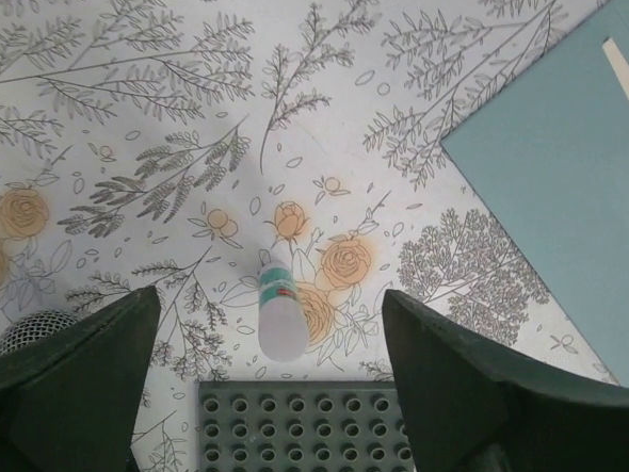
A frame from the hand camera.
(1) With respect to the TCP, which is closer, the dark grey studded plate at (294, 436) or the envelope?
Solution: dark grey studded plate
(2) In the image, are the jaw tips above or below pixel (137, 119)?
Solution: below
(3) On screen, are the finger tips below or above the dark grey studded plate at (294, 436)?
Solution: above
